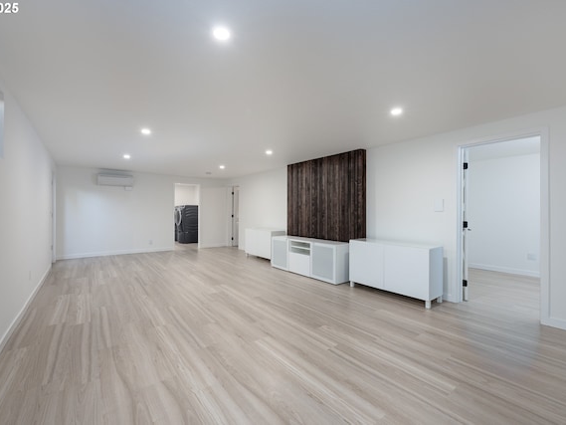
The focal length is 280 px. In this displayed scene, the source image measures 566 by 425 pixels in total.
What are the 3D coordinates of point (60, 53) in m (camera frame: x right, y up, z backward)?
(-1.52, 1.09, -1.94)

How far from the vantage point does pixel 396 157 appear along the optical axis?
167 inches

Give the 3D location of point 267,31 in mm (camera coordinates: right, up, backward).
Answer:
(-93, 1084, -1651)

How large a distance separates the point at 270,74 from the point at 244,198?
20.8 feet

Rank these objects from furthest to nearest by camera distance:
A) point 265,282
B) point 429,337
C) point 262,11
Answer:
1. point 265,282
2. point 429,337
3. point 262,11

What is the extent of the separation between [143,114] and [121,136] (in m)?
1.24

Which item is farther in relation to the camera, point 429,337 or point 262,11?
point 429,337

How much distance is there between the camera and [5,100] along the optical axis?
2.51 m

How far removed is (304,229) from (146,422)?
174 inches

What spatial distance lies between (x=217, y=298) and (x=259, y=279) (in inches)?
44.7

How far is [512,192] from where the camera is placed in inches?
206

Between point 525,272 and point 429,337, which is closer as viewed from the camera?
point 429,337

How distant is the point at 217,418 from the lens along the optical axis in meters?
1.58

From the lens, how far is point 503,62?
1.93 m

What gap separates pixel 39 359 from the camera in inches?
88.1

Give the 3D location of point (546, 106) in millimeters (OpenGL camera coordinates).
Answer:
(2729, 1091, -2761)

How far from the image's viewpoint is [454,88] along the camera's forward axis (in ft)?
7.69

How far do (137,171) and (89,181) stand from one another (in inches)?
44.1

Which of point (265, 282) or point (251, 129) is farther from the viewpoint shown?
point (265, 282)

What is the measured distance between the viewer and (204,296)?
12.5 ft

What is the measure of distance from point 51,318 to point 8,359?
936 millimetres

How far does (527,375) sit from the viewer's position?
1950 millimetres

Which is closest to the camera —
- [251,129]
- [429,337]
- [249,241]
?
[429,337]
